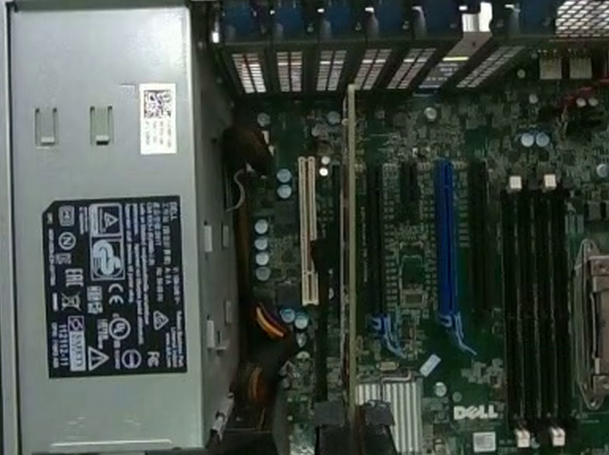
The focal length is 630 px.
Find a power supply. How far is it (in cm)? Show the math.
Pixel: (108, 285)
Opposite edges: (107, 7), (124, 452)
Size in pixels = √((124 − 107)² + (452 − 7)²) = 445 px
Actual size ≈ 16.1 cm
Depth = focal length × actual size ÷ size in pixels = 630 × 16.1 ÷ 445 = 22.8 cm
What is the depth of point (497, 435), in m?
0.371
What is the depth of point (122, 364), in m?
0.224
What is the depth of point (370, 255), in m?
0.370
